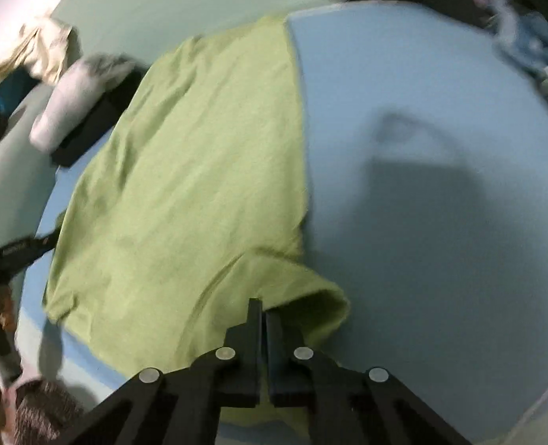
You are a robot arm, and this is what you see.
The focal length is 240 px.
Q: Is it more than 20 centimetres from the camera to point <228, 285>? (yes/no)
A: No.
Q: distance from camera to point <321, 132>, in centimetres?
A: 16.1 centimetres.
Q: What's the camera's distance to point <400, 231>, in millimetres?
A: 114 millimetres.
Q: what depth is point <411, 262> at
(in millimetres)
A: 105 millimetres.
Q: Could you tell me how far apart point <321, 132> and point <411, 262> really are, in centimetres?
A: 10.3 centimetres.
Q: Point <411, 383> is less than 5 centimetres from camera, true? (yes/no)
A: No.
